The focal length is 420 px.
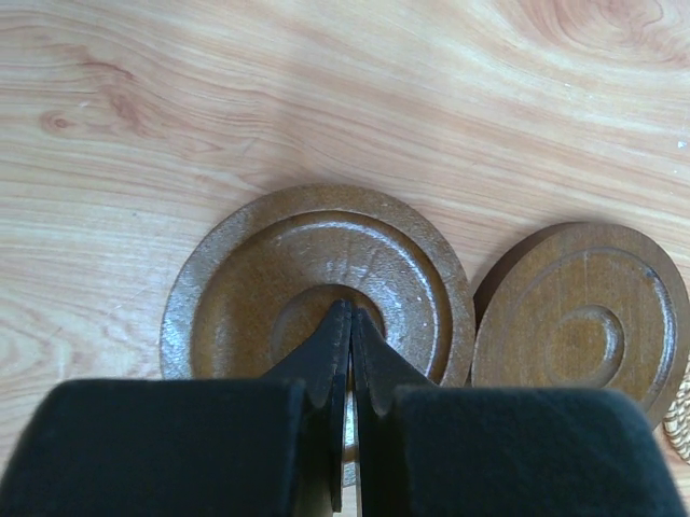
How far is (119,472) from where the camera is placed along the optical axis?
3.0 centimetres

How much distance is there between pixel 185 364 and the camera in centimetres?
13.5

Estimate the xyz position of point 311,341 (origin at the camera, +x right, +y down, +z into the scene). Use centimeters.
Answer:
(-1.0, 2.0, 10.6)

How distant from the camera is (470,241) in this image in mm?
164

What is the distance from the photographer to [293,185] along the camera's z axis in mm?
145

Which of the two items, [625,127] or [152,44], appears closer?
[152,44]

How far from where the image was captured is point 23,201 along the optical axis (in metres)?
0.126

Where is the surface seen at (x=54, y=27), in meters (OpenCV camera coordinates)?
(-0.087, -0.069, 0.122)

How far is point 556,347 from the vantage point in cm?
17.3

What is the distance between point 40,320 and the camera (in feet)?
0.431

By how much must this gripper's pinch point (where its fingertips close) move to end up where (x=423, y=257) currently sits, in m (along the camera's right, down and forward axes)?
(0.026, -0.020, 0.000)

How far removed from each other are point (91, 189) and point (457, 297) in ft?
0.418

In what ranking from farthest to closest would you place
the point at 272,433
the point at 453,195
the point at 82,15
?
the point at 453,195 → the point at 82,15 → the point at 272,433

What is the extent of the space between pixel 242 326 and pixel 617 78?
17.8 centimetres

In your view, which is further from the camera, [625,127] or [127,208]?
[625,127]

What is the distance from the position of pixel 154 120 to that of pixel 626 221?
19.1cm

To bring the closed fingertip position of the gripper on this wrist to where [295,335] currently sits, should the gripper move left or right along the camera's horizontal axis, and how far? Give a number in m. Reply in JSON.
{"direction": "left", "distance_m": 0.019}

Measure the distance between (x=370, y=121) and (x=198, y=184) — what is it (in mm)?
63

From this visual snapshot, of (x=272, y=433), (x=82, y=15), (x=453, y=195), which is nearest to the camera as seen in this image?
(x=272, y=433)

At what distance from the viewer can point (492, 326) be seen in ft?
0.528

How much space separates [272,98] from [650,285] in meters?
0.172

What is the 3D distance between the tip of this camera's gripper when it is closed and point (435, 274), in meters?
0.034

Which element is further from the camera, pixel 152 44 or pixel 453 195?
pixel 453 195

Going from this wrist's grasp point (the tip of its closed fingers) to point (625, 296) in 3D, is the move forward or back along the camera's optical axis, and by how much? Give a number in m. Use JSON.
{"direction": "forward", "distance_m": 0.027}

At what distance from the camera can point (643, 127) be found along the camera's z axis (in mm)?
177

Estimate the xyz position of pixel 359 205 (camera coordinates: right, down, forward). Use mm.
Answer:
(3, -19, 141)
